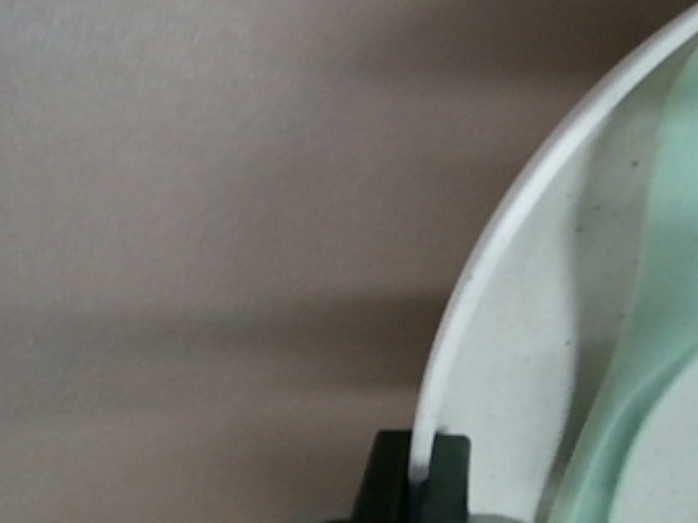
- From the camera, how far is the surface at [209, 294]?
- Around 23.1 centimeters.
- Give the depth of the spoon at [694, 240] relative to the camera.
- Around 15.3 centimeters.
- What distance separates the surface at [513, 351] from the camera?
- Around 15.9 centimeters.
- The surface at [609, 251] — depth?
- Around 15.6 centimeters.
